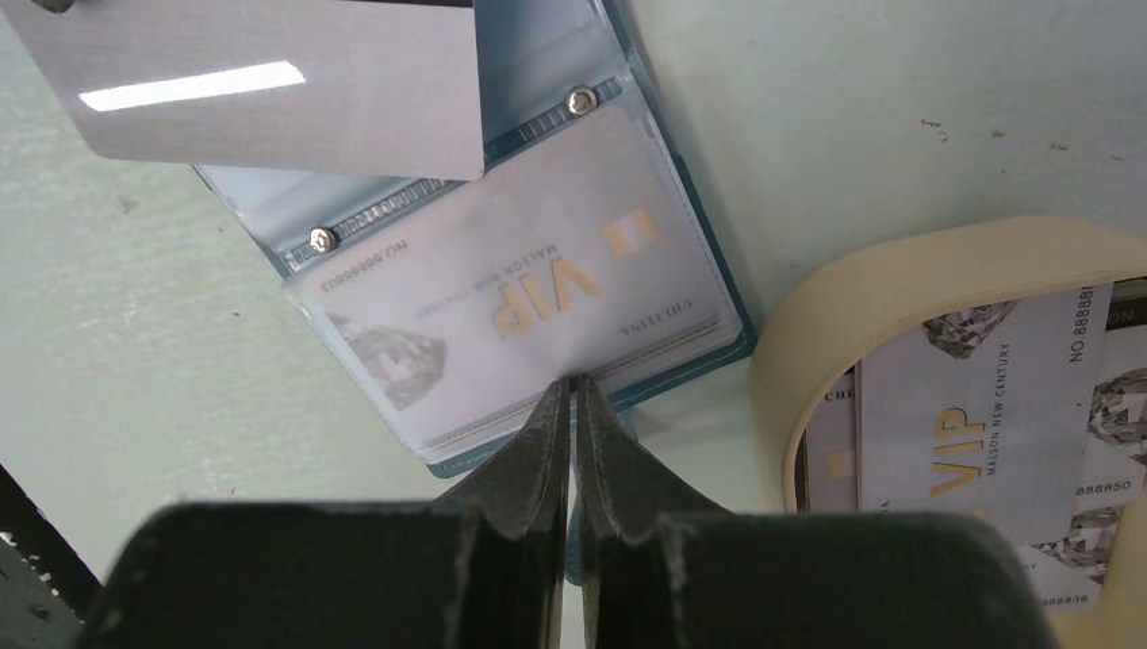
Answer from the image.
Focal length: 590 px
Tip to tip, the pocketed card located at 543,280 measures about 4 in.
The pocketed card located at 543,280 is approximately 2 in in width.
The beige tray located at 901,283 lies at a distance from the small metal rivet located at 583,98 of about 3 in.
